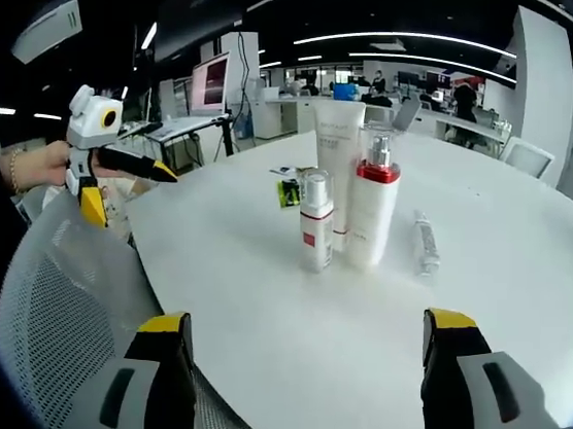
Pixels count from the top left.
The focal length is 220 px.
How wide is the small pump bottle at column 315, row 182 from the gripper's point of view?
32 millimeters
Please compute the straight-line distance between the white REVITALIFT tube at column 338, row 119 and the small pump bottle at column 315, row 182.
72 millimeters
